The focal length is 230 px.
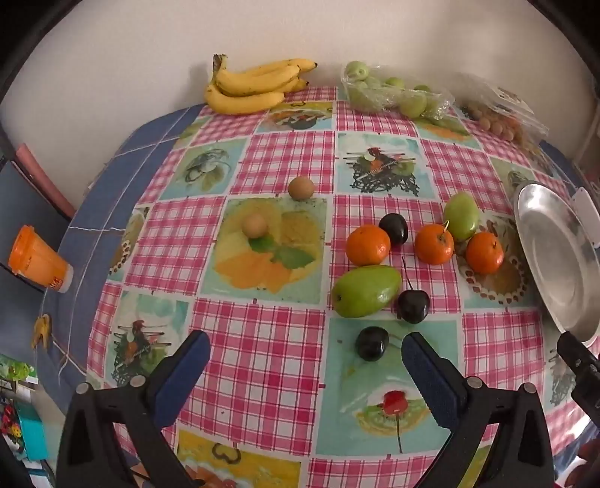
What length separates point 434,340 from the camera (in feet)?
0.533

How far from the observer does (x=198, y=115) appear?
0.389 meters

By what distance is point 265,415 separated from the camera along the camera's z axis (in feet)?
0.497

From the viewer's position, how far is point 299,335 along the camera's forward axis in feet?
0.589

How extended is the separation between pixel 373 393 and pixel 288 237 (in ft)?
0.520

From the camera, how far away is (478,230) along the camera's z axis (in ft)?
0.658

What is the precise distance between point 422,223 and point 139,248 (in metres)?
0.336

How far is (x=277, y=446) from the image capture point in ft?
0.455

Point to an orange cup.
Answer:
[36,259]

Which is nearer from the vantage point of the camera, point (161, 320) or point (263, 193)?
point (161, 320)

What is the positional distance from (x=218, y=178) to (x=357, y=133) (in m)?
0.201

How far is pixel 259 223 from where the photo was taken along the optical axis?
0.210 meters

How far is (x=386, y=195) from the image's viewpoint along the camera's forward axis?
0.756ft

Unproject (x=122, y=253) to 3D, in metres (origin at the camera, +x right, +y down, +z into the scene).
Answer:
(-0.249, -0.015, 0.245)

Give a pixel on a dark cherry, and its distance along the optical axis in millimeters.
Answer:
[371, 344], 151 millimeters

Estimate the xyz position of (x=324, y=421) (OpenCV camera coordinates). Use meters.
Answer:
(0.016, 0.120, 0.146)

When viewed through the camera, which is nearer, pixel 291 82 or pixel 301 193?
pixel 301 193

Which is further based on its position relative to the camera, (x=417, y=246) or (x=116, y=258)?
(x=116, y=258)

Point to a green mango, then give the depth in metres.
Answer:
[366,297], 0.157 metres

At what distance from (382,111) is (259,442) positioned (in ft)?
1.459
